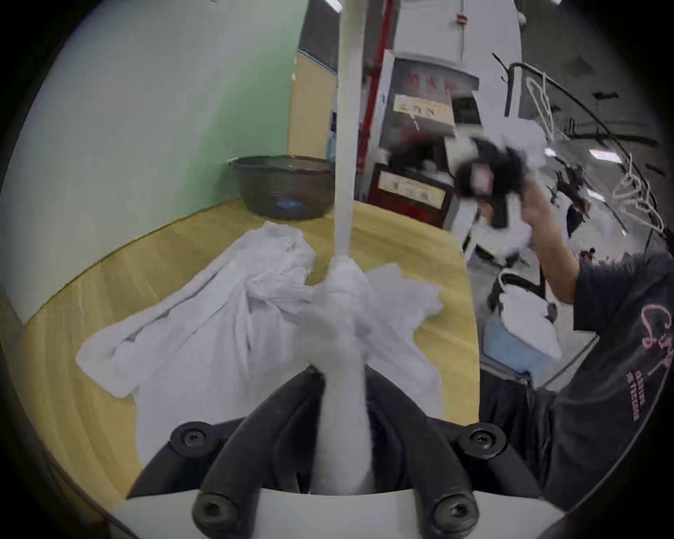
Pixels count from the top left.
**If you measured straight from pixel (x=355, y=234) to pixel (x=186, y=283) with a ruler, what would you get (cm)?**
40.1 cm

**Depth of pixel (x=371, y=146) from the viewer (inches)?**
45.9 in

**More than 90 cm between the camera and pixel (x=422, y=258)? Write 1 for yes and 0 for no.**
0

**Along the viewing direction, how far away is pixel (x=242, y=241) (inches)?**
13.8 in

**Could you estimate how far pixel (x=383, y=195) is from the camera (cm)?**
130.9 cm

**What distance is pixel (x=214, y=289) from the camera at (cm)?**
26.5 cm

